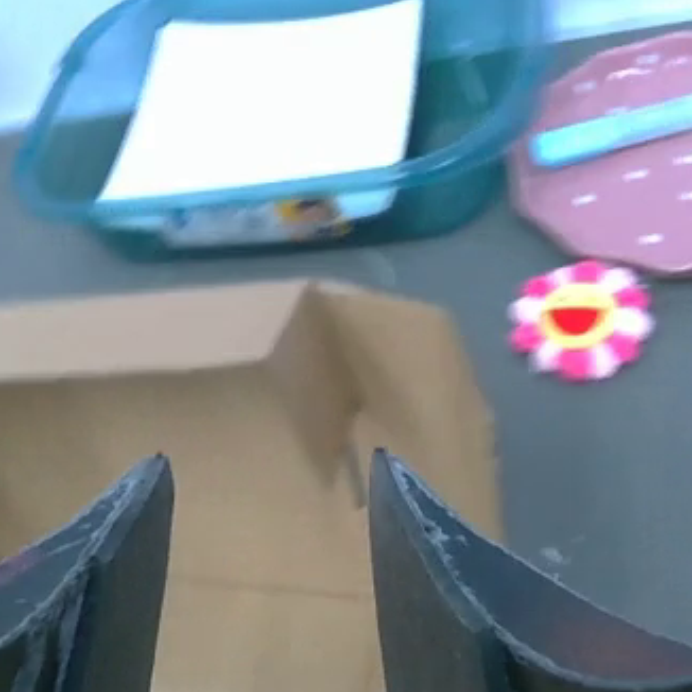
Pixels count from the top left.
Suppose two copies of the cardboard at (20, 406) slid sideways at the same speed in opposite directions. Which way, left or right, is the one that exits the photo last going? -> right
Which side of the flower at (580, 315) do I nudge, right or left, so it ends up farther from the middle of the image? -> left
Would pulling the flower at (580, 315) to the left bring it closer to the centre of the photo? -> yes
